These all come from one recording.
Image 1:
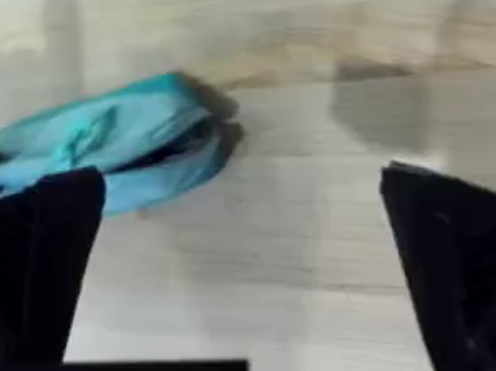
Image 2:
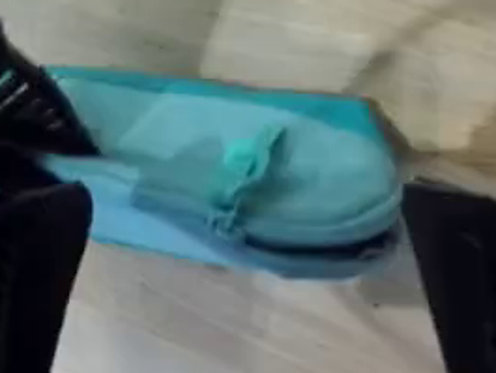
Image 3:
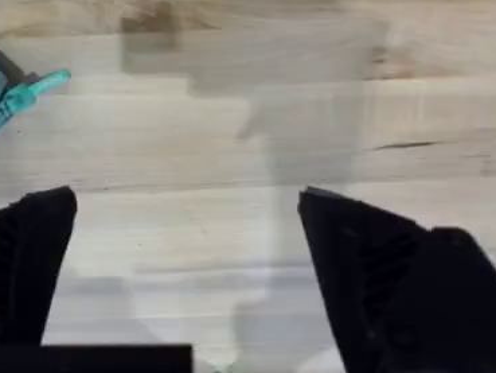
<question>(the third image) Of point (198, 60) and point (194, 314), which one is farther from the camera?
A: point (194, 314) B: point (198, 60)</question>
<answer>A</answer>
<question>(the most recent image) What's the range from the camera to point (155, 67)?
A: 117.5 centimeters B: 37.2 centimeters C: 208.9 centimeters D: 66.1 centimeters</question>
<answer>B</answer>
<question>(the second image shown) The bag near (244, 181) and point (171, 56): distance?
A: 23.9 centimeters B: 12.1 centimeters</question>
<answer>B</answer>
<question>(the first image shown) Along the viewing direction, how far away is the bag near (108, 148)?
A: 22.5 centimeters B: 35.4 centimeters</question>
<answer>B</answer>
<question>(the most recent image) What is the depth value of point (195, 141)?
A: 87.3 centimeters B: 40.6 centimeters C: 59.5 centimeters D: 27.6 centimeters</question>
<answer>B</answer>
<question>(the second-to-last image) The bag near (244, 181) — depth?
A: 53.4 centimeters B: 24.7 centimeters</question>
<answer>B</answer>
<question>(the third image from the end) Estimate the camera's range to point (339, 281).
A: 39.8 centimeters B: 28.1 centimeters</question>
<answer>A</answer>
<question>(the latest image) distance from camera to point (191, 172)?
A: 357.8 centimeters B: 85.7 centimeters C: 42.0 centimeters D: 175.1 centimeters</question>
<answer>C</answer>
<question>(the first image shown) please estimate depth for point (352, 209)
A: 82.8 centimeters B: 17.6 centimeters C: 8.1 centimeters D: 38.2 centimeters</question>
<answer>D</answer>
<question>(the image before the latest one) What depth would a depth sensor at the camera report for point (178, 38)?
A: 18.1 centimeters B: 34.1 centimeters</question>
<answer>B</answer>
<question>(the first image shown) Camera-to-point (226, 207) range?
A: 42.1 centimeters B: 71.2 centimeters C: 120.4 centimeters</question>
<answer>A</answer>
